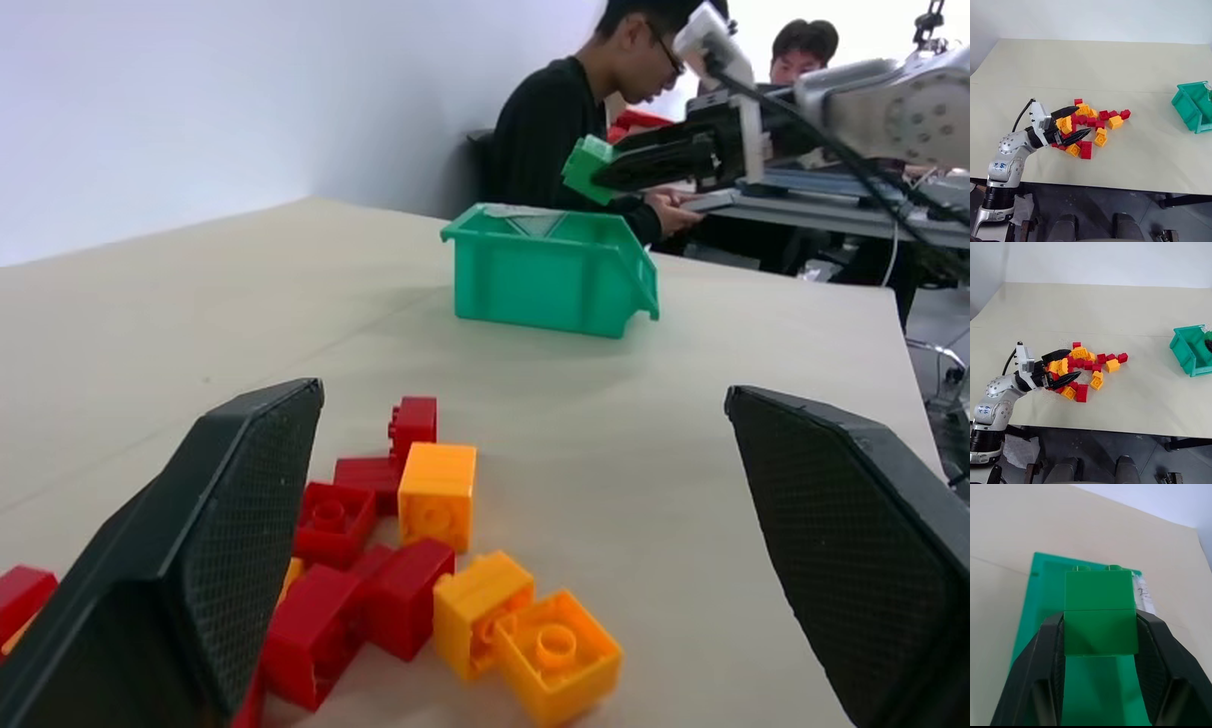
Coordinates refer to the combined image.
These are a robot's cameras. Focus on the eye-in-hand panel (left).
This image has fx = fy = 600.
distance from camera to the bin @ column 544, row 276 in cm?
Estimated at 44.7 cm.
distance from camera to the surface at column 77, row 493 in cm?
Estimated at 27.3 cm.
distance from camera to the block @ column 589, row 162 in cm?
Estimated at 43.9 cm.
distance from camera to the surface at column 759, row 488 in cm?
Estimated at 9.3 cm.
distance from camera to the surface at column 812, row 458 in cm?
Estimated at 7.8 cm.
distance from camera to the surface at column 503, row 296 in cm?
Estimated at 46.7 cm.
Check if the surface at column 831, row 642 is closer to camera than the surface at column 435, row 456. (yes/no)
Yes
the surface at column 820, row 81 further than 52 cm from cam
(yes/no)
No
